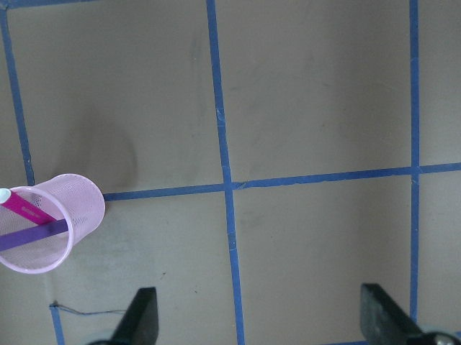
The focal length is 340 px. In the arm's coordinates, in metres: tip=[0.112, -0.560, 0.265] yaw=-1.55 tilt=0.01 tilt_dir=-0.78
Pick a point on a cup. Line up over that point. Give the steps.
Cup: pixel (75, 209)
Where the gripper would land: (240, 195)
Error right in the image ≈ -0.177 m
Error up in the image ≈ 0.002 m
Image right, in the arm's axes = (cos(yaw), sin(yaw)) = (cos(-1.55), sin(-1.55)) = (0.021, -1.000)
Image up, in the arm's axes = (-sin(yaw), cos(yaw)) = (1.000, 0.021)
Move = error right × image right + error up × image up = -0.177 × (0.021, -1.000) + 0.002 × (1.000, 0.021) = (-0.002, 0.177) m
New position = tip + move = (0.112, -0.560) + (-0.002, 0.177) = (0.110, -0.383) m
Distance to move = √((-0.002)² + 0.177²) = 0.177 m
Already lined up (within 0.02 m)? 0.177 ≥ 0.02, so no
